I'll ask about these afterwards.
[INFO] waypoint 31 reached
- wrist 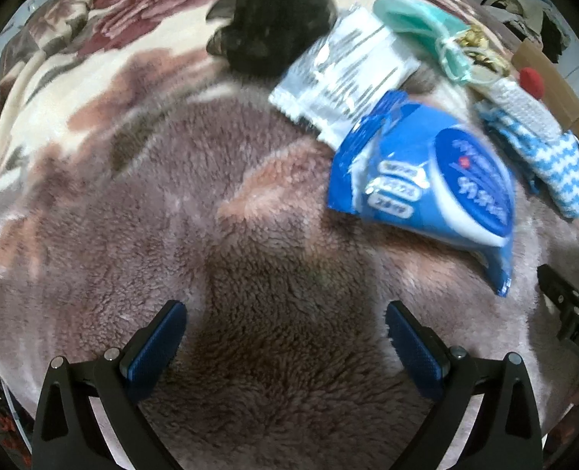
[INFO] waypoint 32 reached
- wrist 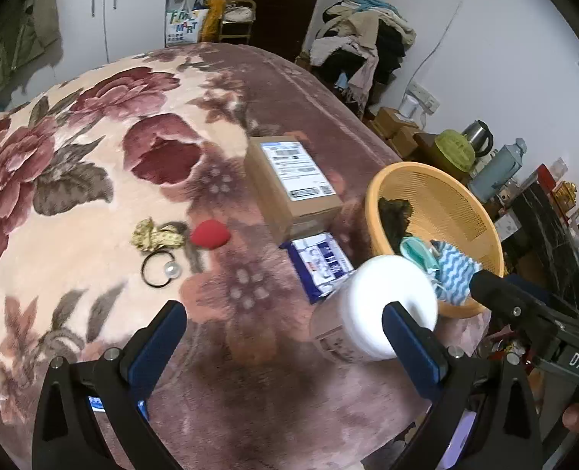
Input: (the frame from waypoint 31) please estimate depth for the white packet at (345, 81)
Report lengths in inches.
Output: 3.9 inches
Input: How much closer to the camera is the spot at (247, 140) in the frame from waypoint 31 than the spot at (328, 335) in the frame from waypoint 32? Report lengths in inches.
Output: 4.9 inches
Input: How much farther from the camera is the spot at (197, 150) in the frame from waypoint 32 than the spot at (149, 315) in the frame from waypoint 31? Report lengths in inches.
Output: 12.3 inches
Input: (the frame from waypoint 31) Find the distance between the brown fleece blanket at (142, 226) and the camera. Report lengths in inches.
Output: 4.1 inches
